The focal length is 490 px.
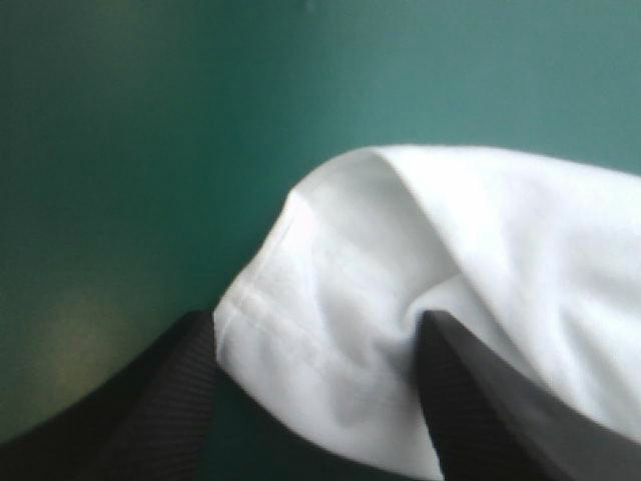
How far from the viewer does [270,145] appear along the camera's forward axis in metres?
0.13

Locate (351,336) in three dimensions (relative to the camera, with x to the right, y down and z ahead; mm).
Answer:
(8, 29, 121)

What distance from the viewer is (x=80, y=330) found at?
0.12m

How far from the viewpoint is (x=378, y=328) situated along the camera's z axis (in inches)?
4.75

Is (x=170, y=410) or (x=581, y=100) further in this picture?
(x=581, y=100)

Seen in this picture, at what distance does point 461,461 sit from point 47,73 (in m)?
0.13

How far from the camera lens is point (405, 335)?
120 millimetres

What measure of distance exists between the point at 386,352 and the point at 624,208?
66 mm

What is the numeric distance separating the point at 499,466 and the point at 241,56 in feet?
0.36

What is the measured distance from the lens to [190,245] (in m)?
0.13

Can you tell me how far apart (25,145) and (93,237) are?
29mm

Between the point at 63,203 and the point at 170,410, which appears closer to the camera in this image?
the point at 170,410

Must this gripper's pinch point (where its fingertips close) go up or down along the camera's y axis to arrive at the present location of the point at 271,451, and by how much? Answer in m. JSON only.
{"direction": "down", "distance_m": 0.026}

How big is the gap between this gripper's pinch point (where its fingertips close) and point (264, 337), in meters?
0.01

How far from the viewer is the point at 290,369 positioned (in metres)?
0.12

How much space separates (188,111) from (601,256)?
107mm

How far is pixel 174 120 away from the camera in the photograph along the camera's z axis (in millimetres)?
129

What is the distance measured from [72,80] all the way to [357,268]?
3.44 inches

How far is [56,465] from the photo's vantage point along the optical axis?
0.06 m

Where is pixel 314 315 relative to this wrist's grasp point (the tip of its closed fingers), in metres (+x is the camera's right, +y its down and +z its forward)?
(-0.002, -0.007, 0.002)

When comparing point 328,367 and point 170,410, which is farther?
point 328,367

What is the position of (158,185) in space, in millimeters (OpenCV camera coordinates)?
(-40, -8, 127)

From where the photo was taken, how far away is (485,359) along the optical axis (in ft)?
0.30

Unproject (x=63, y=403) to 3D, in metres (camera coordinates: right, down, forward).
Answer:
(-0.061, 0.045, 0.120)

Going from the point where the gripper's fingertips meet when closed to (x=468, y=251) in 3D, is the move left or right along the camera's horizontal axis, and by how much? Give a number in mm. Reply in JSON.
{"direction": "right", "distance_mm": 35}
